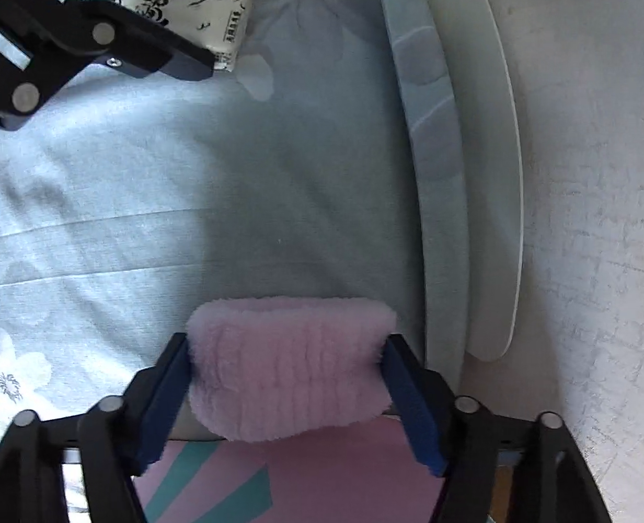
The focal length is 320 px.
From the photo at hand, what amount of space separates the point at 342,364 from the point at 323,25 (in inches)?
5.63

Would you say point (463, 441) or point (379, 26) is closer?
point (463, 441)

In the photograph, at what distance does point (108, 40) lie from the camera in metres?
0.061

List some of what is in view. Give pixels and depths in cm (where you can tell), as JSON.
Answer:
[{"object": "bedsheet", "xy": [181, 162], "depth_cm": 11.3}, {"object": "pink box", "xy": [286, 502]}, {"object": "pink fluffy towel roll", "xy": [291, 366], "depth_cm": 10.9}]

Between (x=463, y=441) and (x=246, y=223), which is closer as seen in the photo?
(x=463, y=441)

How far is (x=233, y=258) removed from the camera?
0.408 feet

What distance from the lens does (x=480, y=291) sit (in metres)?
0.153

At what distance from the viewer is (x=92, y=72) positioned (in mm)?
93

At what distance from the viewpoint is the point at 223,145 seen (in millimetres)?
116

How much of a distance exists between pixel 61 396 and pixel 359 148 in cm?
19.3

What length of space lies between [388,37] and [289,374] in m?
0.151

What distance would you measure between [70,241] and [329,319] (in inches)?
4.42

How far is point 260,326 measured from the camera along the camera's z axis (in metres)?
0.105

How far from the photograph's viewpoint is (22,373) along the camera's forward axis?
0.107m

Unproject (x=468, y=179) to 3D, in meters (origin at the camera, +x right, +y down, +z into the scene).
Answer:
(0.074, -0.040, 0.145)

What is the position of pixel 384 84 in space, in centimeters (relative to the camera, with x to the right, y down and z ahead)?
(3.0, -7.8, 12.6)

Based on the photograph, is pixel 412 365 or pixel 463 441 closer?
pixel 463 441

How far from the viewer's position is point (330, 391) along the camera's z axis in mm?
115
